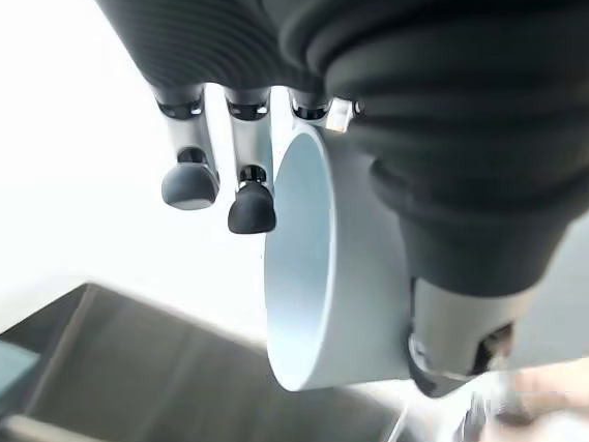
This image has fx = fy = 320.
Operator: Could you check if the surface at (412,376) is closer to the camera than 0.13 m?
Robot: yes
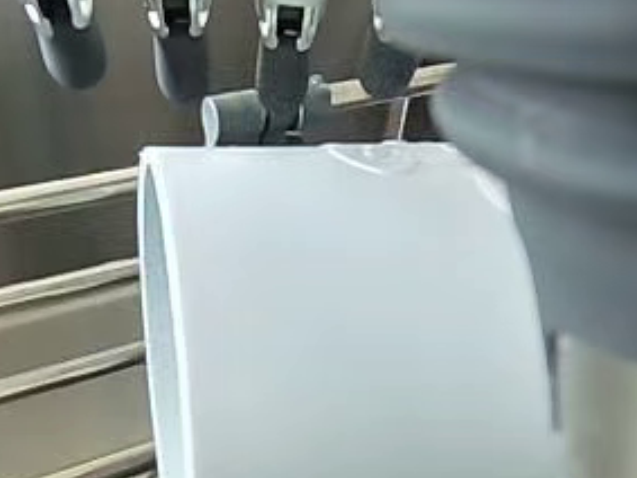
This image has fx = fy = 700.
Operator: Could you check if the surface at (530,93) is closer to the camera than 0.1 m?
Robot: yes
